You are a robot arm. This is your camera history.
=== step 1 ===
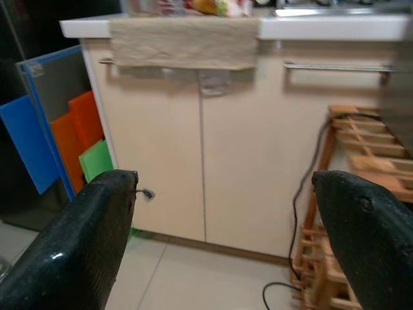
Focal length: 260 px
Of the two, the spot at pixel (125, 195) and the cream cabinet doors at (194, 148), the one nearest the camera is the spot at pixel (125, 195).
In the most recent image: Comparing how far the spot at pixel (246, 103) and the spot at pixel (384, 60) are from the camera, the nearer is the spot at pixel (384, 60).
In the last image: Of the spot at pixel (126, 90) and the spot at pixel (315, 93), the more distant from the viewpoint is the spot at pixel (126, 90).
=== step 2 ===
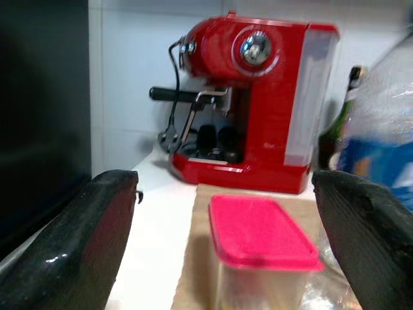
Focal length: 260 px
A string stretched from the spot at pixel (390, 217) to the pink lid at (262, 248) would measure four inches.
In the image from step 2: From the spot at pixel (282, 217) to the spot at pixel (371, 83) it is four inches.
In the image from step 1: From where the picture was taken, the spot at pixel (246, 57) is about twenty-one inches away.
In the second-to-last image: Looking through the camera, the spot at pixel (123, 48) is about twenty-five inches away.
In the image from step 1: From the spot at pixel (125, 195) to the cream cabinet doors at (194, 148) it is twenty-six inches.
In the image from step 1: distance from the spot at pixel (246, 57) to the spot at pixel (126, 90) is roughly fourteen inches
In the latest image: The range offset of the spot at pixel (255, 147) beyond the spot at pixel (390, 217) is fifteen inches.
